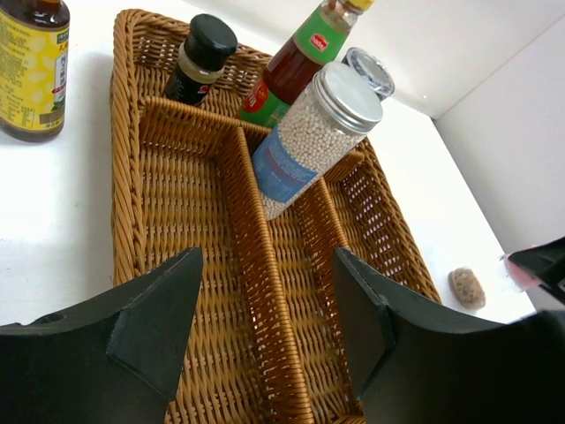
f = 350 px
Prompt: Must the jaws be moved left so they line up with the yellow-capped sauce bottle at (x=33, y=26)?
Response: Yes.

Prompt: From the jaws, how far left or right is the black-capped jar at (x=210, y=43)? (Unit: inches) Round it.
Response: 2 inches to the left.

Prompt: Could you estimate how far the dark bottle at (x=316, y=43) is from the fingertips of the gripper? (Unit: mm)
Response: Around 211 millimetres.

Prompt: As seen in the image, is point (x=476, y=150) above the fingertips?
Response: Yes.

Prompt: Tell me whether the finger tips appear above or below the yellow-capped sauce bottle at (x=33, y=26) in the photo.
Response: Below.

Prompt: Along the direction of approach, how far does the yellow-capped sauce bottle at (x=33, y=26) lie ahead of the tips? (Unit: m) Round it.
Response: Around 0.13 metres.

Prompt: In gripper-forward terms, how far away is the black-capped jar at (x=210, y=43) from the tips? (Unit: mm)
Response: Around 194 millimetres.

